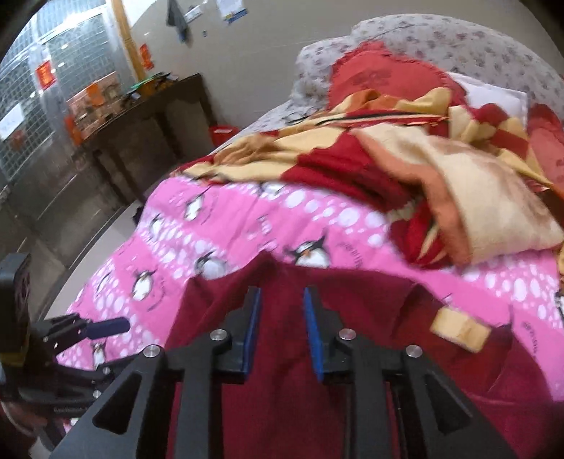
Q: For my depth test, please say which of the spot at pixel 363,213 and the spot at pixel 201,152 is the farther object.
A: It would be the spot at pixel 201,152.
Q: Let me know the depth of the spot at pixel 326,176.
A: Its depth is about 9.0 in.
Q: Please tell me the depth of the spot at pixel 149,401 as seen from the camera.
A: The depth is 1.6 in.
Q: Could you check if the spot at pixel 130,258 is closer to the camera than 8 in? Answer yes or no.
A: no
Q: how far apart the spot at pixel 363,213 and the spot at pixel 149,401
A: Straight line: 8.4 in.
Q: Find the distance between the spot at pixel 289,169 and the camera.
A: Looks like 9.8 in.
Q: How far away does the spot at pixel 251,106 sit from the point where this was shot?
A: Estimated at 50.3 in.
